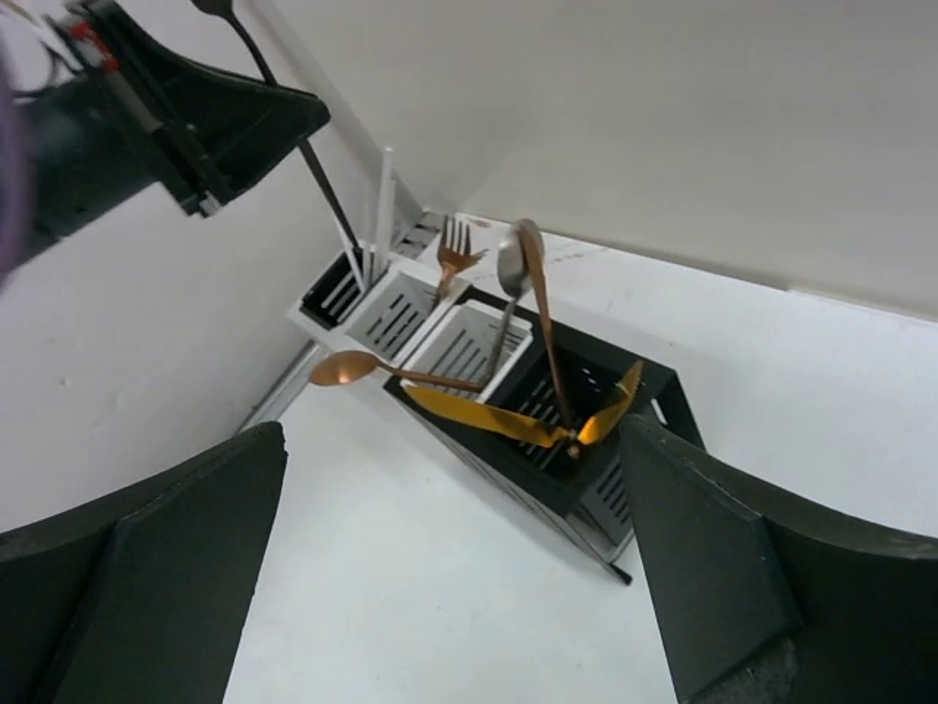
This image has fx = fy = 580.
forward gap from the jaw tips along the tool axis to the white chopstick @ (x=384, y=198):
34.3 centimetres.
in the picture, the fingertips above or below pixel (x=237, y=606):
Above.
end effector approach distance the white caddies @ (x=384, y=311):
28.3 centimetres.
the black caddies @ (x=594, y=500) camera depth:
33.6 centimetres.
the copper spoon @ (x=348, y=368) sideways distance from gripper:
Left 8.1 centimetres.
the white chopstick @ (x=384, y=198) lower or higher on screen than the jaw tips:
Higher.
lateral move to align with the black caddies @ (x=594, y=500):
Right 7.7 centimetres.
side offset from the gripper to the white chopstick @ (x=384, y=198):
Left 6.8 centimetres.
